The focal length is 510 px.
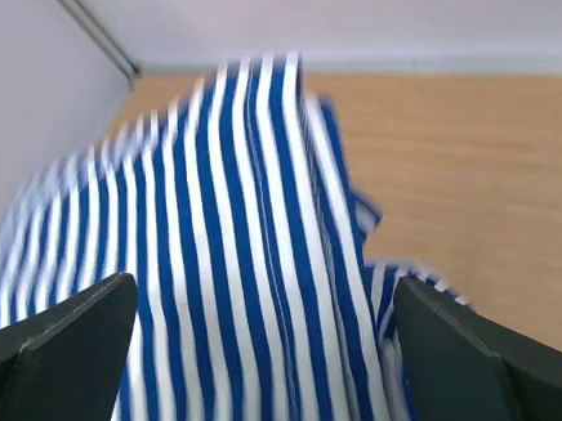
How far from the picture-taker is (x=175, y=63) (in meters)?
0.866

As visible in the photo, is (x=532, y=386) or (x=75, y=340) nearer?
(x=532, y=386)

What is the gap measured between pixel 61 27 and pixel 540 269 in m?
0.802

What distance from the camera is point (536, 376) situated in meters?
0.072

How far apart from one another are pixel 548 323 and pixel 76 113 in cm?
79.6

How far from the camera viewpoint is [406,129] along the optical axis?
0.592 meters

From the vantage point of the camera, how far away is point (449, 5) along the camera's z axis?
55.3 centimetres

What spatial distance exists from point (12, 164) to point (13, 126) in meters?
0.060

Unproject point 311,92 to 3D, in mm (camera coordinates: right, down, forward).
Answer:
(41, -163, 699)

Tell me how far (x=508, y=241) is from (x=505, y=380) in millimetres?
428

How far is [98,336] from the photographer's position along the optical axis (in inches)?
4.71

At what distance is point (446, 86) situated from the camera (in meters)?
0.602

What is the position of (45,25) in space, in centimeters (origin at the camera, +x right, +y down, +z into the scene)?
(-38.4, -30.3, 81.8)

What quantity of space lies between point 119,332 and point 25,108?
31.39 inches

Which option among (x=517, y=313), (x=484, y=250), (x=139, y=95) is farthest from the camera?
(x=139, y=95)

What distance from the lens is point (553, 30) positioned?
1.732ft

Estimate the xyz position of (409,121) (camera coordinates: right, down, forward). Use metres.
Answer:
(0.150, -0.104, 0.596)

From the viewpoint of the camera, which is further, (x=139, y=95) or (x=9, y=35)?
(x=139, y=95)

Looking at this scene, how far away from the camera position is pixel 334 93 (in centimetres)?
67.7

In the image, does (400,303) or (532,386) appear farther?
(400,303)

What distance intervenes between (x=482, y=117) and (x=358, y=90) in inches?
6.60

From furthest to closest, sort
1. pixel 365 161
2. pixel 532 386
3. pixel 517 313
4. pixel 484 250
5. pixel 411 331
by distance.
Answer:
pixel 365 161
pixel 484 250
pixel 517 313
pixel 411 331
pixel 532 386

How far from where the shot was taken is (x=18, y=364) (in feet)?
0.269
